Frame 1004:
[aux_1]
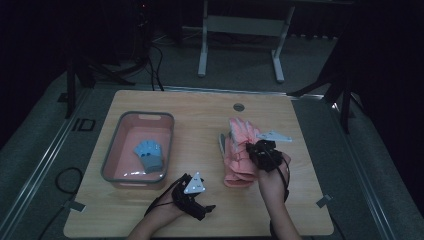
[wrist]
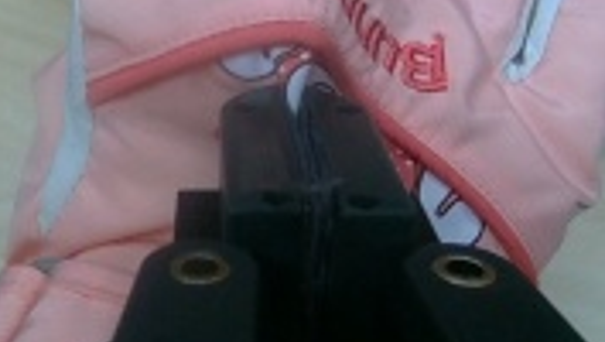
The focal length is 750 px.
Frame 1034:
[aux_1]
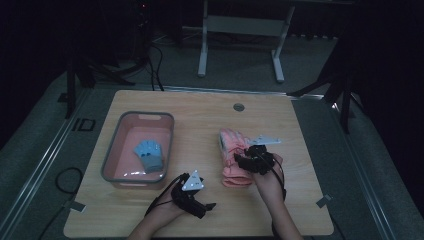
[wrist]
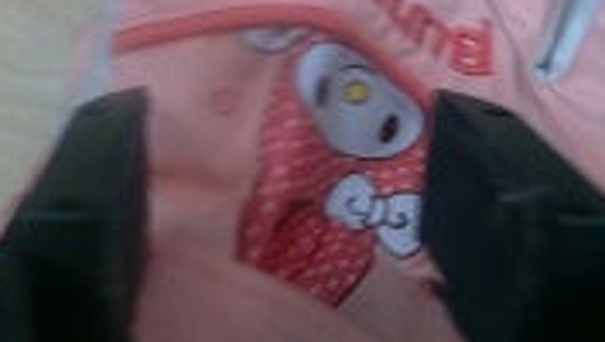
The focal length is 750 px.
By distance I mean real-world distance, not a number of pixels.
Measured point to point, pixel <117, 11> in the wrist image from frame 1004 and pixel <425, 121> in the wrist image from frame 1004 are 5.0 centimeters apart.
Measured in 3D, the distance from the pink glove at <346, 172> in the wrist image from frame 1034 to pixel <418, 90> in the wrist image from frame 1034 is 2.1 centimeters.
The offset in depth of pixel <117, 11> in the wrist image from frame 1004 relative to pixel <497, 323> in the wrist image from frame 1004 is 3.9 centimeters.
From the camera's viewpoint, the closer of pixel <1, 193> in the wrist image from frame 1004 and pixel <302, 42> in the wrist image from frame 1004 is pixel <302, 42> in the wrist image from frame 1004.
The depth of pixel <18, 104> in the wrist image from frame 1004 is 27.1 centimeters.
